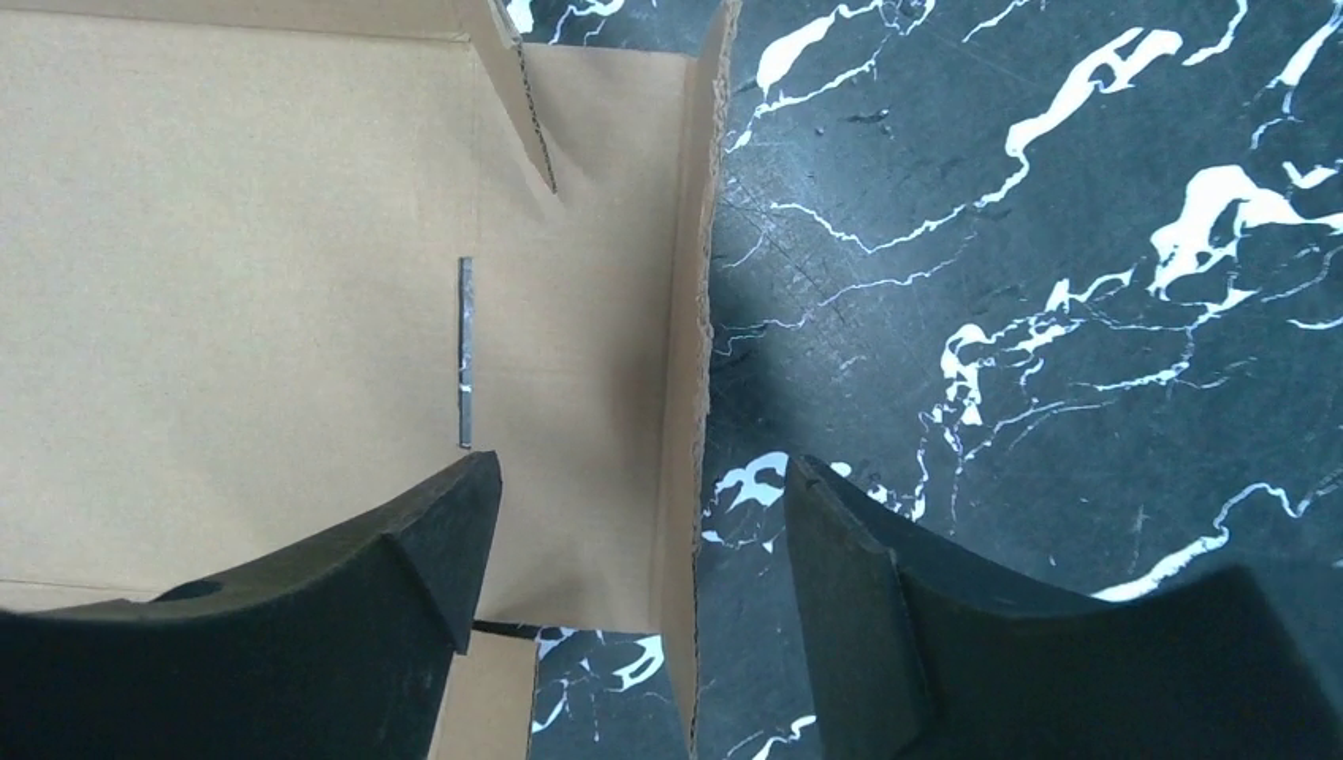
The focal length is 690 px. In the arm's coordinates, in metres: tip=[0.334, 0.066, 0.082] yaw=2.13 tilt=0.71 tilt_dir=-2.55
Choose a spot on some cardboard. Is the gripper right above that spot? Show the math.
Cardboard: at (268, 154)
Where the gripper would land: (650, 409)
Offset right in the picture ~ -0.112 m
Offset up in the picture ~ 0.077 m
Picture right, in the arm's axes = (cos(yaw), sin(yaw)) = (cos(2.13), sin(2.13)) = (-0.531, 0.848)
Picture up, in the arm's axes = (-sin(yaw), cos(yaw)) = (-0.848, -0.531)
Move = offset right * picture right + offset up * picture up = -0.112 * (-0.531, 0.848) + 0.077 * (-0.848, -0.531) = (-0.006, -0.136) m
Target = tip + move = (0.334, 0.066) + (-0.006, -0.136) = (0.328, -0.070) m
Distance to move = sqrt((-0.006)**2 + (-0.136)**2) = 0.136 m
Lined up (within 0.02 m)? 0.136 >= 0.02, so no
